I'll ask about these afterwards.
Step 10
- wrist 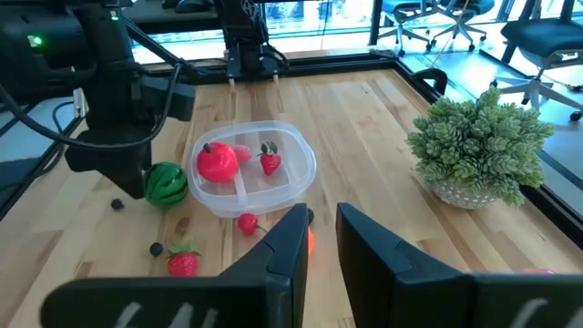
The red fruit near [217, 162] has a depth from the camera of forty-one centimetres.
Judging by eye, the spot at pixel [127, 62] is twenty-seven centimetres from the camera.
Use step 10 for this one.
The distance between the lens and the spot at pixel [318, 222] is thirty-nine centimetres.
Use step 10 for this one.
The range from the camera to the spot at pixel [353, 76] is seventy-five centimetres.
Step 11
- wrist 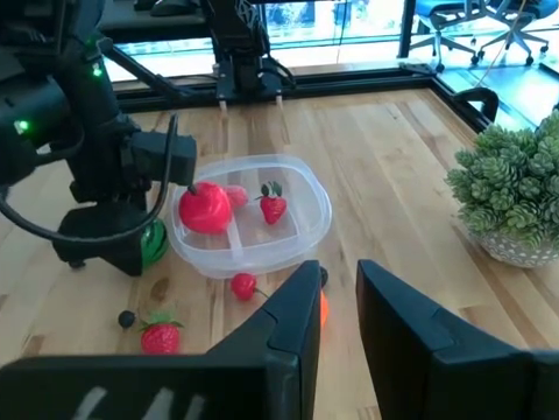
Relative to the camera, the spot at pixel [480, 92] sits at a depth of sixty-five centimetres.
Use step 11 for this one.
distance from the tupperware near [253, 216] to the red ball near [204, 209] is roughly seven centimetres
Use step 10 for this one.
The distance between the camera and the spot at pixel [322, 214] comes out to forty centimetres.
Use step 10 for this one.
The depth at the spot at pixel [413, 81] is sixty-nine centimetres.
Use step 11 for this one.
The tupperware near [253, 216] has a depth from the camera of forty-seven centimetres.
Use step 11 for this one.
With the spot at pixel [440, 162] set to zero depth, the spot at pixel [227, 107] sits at twenty centimetres.
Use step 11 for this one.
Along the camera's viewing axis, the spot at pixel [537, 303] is thirty-five centimetres out.
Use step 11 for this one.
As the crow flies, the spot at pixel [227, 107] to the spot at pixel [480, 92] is forty-seven centimetres.
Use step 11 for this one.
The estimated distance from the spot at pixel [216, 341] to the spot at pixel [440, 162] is forty centimetres.
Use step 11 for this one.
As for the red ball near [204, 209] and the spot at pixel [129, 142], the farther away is the red ball near [204, 209].
